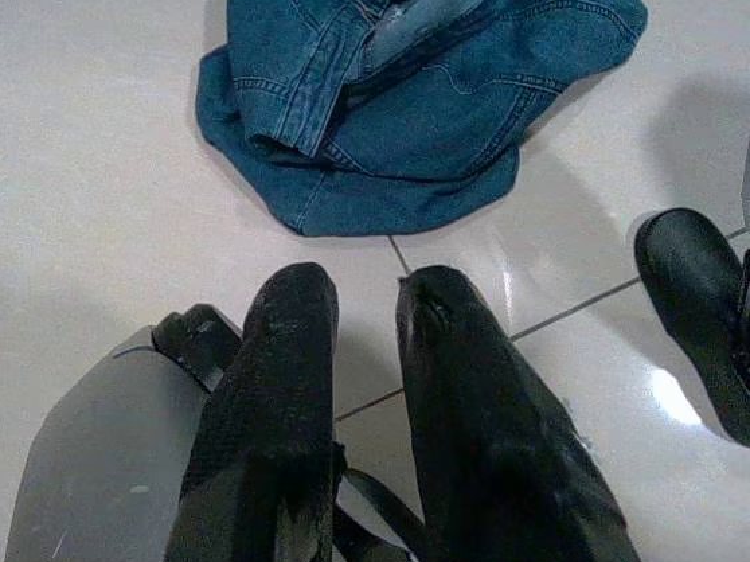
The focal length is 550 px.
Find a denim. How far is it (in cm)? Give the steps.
Pixel: (381, 78)
Edges: (199, 84), (569, 84)
Apparent span = 569 - 199 = 370 px
Actual span: about 31.3 cm
Depth = focal length * actual span / apparent span = 550 * 31.3 / 370 = 46.5 cm
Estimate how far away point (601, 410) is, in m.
0.470
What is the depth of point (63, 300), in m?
0.503
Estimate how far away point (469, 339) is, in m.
0.071
